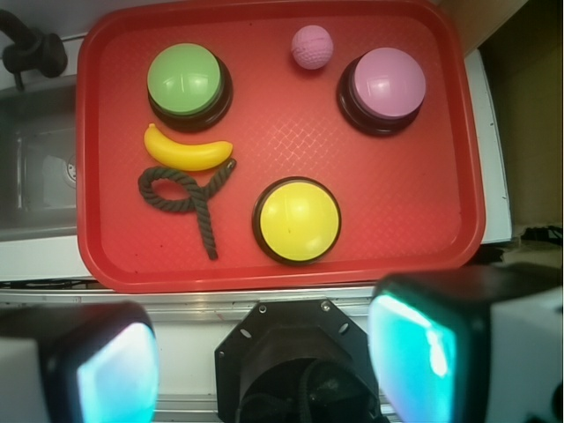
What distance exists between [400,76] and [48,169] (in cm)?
37.4

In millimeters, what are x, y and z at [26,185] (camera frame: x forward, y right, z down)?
(298, -263, -33)

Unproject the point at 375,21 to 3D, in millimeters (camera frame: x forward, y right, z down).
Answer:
(313, 122, -219)

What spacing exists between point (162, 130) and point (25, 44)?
17.3 cm

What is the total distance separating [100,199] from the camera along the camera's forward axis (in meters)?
0.296

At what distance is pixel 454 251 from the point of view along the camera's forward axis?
0.288 metres

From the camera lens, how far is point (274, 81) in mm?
307

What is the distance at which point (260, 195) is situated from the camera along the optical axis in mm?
289

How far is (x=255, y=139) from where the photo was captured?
0.301 meters

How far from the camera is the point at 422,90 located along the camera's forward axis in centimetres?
26.9

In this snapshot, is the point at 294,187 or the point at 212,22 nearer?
the point at 294,187

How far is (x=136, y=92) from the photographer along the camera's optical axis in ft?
1.004

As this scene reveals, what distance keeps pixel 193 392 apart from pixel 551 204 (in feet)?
1.321

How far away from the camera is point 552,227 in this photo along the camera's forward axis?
0.265 metres

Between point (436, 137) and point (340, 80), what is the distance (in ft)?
0.393

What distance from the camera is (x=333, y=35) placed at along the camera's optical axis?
312mm

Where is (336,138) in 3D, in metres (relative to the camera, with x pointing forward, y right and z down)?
(0.302, 0.071, -0.080)

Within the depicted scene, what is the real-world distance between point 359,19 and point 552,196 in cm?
27.5

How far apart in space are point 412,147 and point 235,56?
21.3cm
